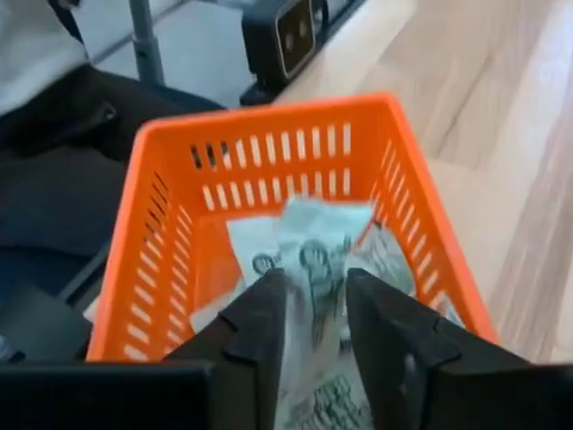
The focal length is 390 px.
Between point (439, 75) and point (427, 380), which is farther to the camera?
point (439, 75)

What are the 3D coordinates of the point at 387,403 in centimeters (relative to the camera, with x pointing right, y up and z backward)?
(2.0, -3.8, -7.8)

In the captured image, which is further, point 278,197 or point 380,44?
point 380,44

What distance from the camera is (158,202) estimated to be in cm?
16.2

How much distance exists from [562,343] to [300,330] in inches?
4.24

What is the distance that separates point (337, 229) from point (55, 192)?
44.0 cm

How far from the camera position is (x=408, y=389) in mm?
68

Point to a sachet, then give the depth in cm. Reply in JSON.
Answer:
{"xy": [309, 265], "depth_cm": 13.4}

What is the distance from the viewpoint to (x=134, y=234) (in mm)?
138

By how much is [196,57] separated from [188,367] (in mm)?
1744

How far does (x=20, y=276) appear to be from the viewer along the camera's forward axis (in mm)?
463

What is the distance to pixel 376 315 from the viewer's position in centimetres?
8.1

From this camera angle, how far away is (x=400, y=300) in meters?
0.08

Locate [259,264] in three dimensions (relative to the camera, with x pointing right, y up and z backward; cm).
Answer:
(-1.0, -1.9, -14.5)

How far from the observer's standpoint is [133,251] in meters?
0.14

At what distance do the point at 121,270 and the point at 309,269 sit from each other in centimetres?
6.3

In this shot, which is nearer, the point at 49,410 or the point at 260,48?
the point at 49,410

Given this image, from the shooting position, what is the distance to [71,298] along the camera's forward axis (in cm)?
18.4
